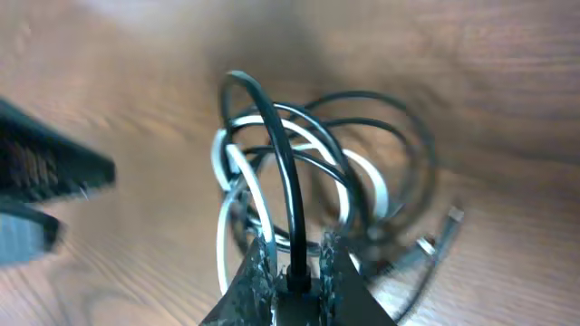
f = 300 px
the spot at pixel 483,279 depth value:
6.8 inches
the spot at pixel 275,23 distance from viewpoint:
12.0 inches
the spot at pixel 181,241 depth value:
11.7 inches
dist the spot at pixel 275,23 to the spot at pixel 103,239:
12.9 inches
